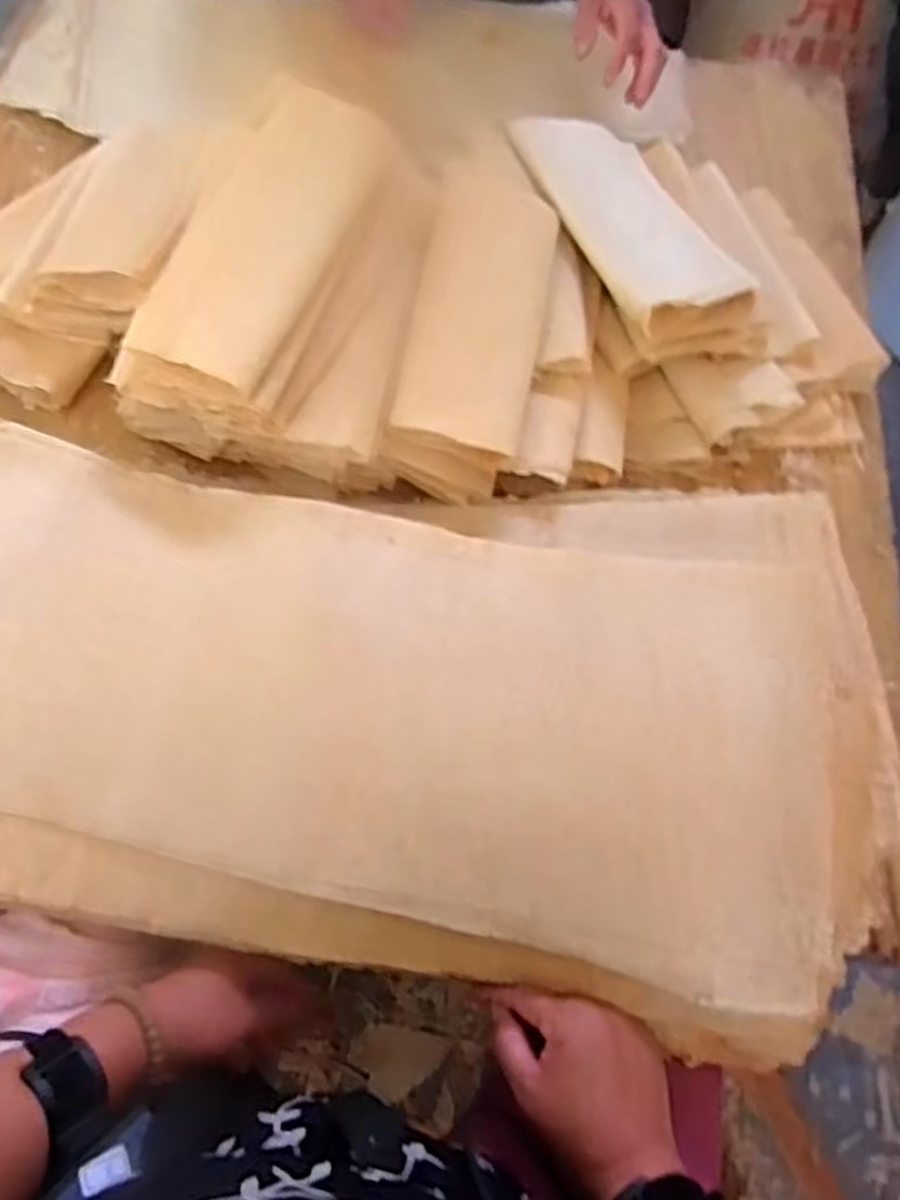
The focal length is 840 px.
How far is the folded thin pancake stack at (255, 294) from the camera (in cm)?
66.2
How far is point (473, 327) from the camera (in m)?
0.691
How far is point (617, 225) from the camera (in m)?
0.737
